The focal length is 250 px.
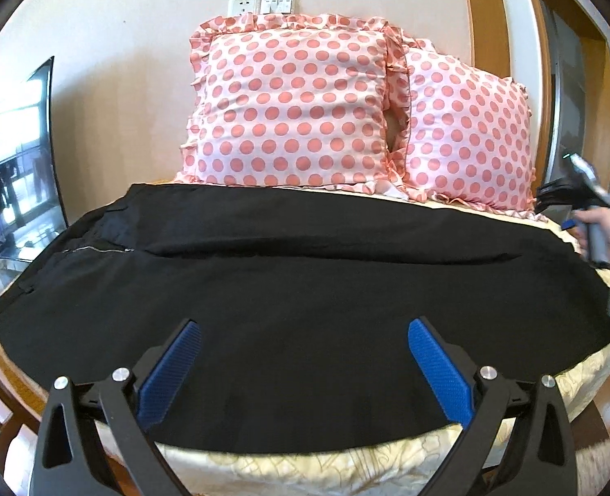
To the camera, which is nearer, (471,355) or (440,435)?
(440,435)

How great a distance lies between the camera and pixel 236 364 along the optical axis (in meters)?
0.147

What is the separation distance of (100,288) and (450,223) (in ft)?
1.575

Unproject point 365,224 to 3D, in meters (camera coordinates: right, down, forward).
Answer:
(0.080, -0.031, 0.328)

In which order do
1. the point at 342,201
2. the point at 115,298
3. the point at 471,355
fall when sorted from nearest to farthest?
the point at 471,355, the point at 115,298, the point at 342,201

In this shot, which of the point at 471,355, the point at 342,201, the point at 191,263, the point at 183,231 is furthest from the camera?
the point at 342,201

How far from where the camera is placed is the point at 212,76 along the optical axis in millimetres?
442

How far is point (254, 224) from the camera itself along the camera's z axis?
296mm

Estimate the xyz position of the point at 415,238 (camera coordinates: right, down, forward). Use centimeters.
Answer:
(14.2, -1.2, 30.3)

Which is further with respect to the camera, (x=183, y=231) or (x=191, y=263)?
(x=183, y=231)

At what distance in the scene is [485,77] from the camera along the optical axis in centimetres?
40.3

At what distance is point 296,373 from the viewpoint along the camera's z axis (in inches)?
5.70

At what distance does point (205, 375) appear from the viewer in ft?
0.449

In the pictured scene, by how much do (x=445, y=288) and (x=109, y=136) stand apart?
909 mm

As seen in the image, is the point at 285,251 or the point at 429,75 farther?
the point at 429,75

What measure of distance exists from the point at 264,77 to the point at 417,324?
528 millimetres

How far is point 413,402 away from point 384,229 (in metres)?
0.236

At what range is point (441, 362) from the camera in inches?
3.00

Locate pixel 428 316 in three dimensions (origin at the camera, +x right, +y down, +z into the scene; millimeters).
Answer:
(104, 57, 188)

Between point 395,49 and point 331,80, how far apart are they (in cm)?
21.9

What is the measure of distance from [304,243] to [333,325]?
0.106 m

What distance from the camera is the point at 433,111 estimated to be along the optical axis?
0.441 meters

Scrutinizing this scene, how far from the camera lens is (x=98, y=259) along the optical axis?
0.772 feet
